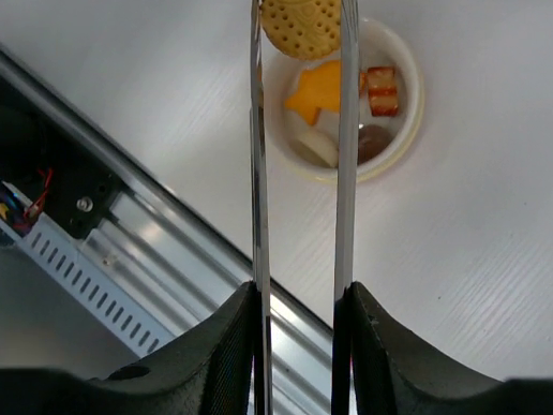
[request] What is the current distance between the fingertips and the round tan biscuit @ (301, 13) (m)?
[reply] around 0.129 m
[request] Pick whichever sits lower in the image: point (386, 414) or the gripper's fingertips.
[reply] point (386, 414)
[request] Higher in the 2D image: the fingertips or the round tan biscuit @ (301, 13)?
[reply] the round tan biscuit @ (301, 13)
